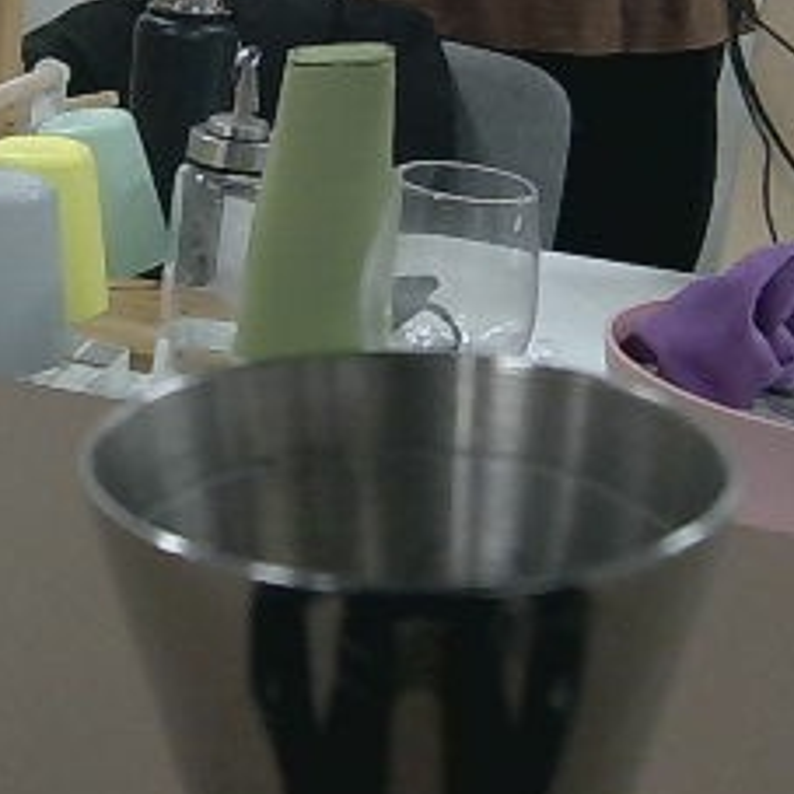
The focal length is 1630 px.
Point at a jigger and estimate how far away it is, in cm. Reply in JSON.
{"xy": [442, 792], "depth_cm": 20.0}
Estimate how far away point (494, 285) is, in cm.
66.9
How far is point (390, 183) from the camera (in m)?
0.680
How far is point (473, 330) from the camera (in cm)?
67.1
